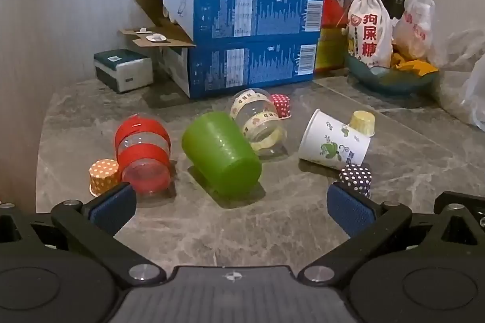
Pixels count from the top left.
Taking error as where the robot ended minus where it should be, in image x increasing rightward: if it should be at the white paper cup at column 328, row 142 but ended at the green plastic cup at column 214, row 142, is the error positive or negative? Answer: negative
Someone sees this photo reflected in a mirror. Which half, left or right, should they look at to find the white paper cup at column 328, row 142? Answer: left
